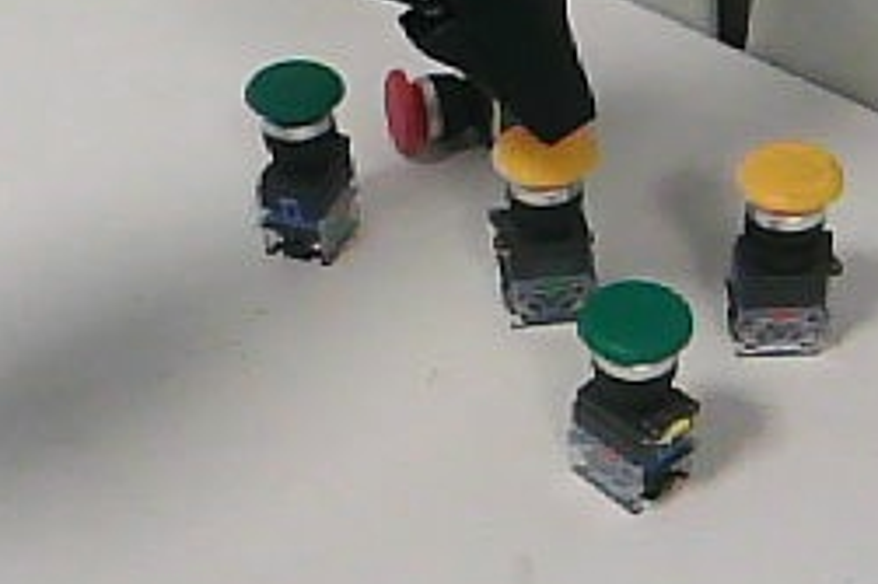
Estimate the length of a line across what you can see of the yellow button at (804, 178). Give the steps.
True size ≈ 3.6 cm
Edges: (739, 178), (841, 178)
Size in pixels = 841 - 739 = 102 px
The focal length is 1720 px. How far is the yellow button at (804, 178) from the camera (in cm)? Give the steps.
Distance = focal length · true size / size in pixels = 1720 · 3.6 / 102 = 60.7 cm
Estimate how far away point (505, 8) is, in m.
0.537
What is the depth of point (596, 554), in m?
0.596
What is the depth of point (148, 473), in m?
0.628
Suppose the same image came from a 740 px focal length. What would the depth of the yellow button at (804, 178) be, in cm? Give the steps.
Distance = focal length · true size / size in pixels = 740 · 3.6 / 102 = 26.1 cm
